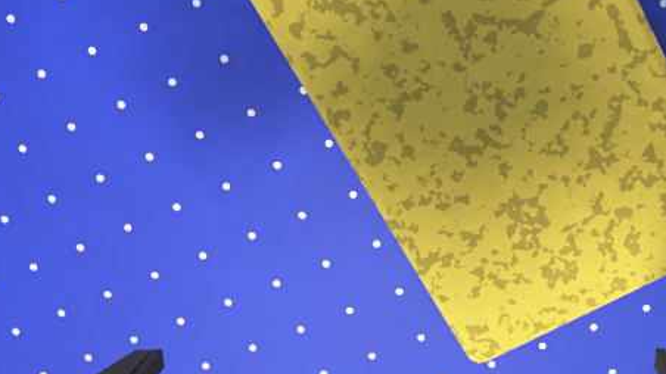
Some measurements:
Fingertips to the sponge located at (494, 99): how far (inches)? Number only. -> 2.2
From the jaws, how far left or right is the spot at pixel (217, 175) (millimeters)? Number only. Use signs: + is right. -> -54
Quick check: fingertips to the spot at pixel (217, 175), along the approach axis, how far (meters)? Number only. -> 0.050
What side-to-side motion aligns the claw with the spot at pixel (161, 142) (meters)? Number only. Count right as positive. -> -0.069
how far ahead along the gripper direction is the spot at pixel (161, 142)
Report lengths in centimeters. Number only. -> 5.0
